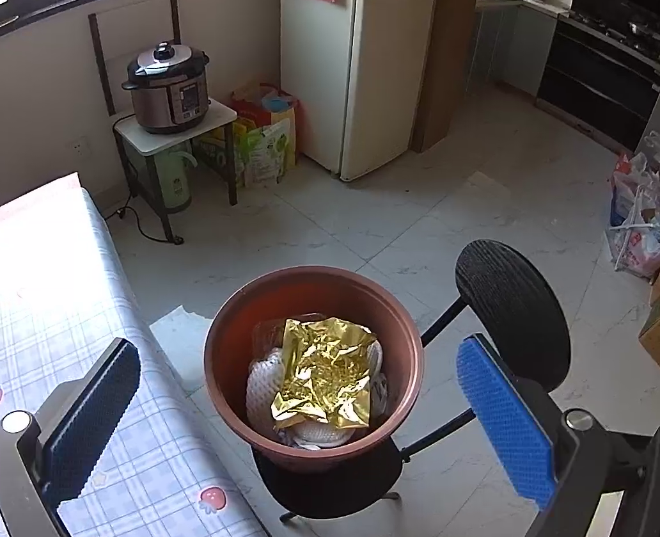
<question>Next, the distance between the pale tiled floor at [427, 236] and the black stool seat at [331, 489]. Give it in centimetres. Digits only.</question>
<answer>118.4</answer>
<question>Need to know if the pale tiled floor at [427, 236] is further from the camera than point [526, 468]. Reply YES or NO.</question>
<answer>YES</answer>
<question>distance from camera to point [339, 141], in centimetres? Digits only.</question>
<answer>160.1</answer>
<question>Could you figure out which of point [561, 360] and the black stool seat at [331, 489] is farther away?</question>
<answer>black stool seat at [331, 489]</answer>
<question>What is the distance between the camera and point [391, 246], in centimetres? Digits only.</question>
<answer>153.0</answer>
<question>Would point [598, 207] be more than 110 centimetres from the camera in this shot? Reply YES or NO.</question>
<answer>YES</answer>
